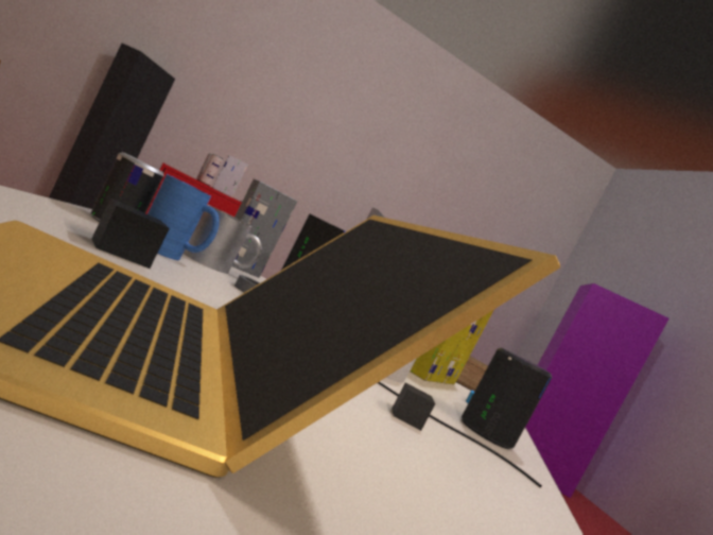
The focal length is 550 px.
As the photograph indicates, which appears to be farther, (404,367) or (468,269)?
(404,367)

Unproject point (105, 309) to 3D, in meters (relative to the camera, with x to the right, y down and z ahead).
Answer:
(-0.186, 0.031, 0.393)

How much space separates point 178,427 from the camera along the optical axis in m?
0.278

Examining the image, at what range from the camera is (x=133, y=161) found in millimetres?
795

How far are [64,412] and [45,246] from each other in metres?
0.285

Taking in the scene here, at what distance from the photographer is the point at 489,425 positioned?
0.694 metres

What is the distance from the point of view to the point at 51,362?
272mm

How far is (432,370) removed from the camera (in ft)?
2.974

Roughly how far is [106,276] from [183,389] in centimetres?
20.7

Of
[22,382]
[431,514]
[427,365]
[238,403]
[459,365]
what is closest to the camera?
[22,382]

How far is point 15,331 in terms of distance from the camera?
283 mm

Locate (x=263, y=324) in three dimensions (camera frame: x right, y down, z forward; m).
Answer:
(-0.076, 0.047, 0.447)

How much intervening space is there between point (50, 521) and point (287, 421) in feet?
0.383

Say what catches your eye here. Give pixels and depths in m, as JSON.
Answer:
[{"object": "can", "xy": [505, 398], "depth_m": 0.693}, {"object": "block", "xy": [129, 234], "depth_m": 0.641}, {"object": "mug", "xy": [223, 242], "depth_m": 0.909}]

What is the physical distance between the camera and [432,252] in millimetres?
401

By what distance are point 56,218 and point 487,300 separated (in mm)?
601

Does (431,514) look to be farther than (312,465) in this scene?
Yes

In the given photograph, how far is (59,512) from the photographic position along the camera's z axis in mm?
193
